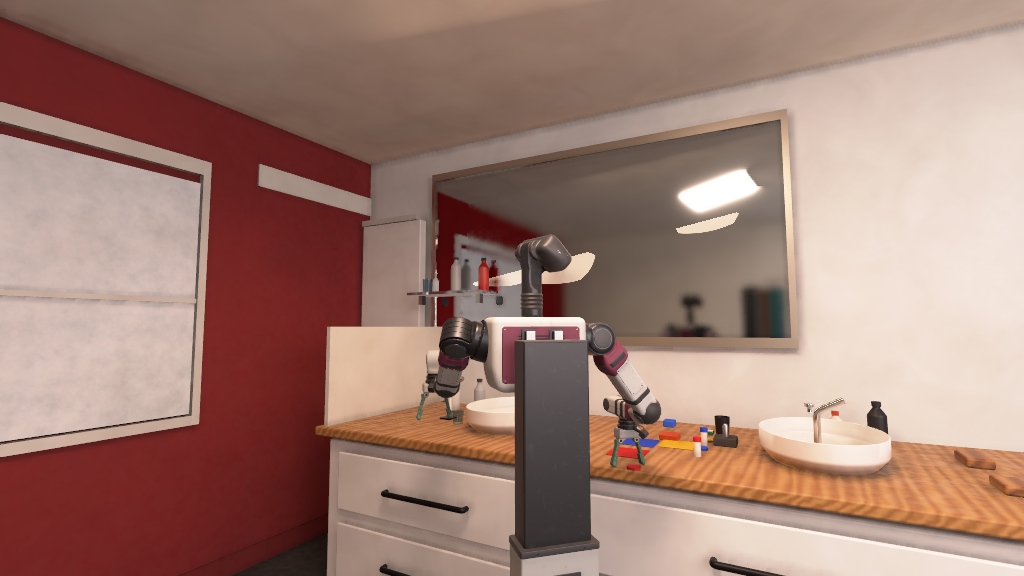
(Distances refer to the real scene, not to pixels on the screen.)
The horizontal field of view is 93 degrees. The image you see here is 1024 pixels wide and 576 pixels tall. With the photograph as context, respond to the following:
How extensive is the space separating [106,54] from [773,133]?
3.278 m

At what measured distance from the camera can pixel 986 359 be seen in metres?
2.064

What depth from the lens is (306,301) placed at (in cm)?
329.1

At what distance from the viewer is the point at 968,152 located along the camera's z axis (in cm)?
213.9

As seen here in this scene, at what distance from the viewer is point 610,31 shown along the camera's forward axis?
2137 mm

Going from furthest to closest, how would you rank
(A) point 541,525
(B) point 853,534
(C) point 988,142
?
(C) point 988,142
(B) point 853,534
(A) point 541,525

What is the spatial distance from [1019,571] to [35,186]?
363.6cm

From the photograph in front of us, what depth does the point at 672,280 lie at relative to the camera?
104.88 inches

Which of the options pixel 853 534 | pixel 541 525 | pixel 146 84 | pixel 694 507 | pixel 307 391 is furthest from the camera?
pixel 307 391

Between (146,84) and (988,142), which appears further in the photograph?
(146,84)

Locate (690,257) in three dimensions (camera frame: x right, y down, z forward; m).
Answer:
(0.965, -0.165, 2.627)

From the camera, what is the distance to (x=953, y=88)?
217.9 cm

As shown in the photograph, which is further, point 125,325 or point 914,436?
point 125,325

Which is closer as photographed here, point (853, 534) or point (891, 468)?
point (853, 534)

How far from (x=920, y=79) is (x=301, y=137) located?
348.2cm

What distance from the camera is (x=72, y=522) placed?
2165 mm

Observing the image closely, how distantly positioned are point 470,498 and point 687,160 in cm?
205.0

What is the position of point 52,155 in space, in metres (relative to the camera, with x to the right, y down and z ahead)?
(-2.017, -0.582, 2.134)

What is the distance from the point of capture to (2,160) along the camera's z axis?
1.995m

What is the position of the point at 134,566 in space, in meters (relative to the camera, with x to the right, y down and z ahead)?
(-1.835, 1.353, 2.363)

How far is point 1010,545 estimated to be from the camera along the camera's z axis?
1.277m

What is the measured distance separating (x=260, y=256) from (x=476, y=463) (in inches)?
76.22

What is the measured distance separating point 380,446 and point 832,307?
227.2 cm
